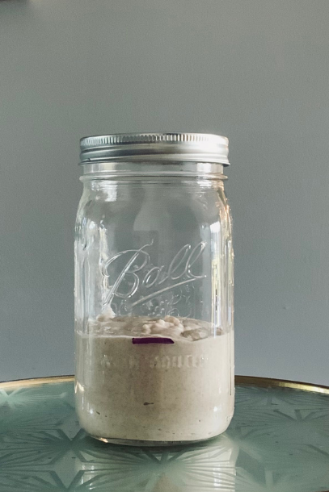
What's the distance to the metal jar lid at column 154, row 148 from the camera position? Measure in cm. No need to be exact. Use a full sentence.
The range from the camera to the metal jar lid at column 154, row 148 is 58 cm.
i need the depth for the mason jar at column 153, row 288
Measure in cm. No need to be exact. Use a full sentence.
Seen from the camera, the mason jar at column 153, row 288 lies at a depth of 62 cm.
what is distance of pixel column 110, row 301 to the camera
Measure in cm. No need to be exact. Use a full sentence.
From the lens, pixel column 110, row 301 is about 62 cm away.
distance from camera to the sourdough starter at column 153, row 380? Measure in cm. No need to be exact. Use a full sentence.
The z-distance from the camera to the sourdough starter at column 153, row 380 is 58 cm.
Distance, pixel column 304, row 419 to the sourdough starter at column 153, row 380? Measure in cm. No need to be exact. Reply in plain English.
Straight-line distance, pixel column 304, row 419 to the sourdough starter at column 153, row 380: 12 cm.
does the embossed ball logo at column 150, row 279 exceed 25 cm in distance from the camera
Yes.
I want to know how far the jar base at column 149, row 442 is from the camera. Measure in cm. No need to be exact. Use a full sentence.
The distance between the lens and the jar base at column 149, row 442 is 59 cm.
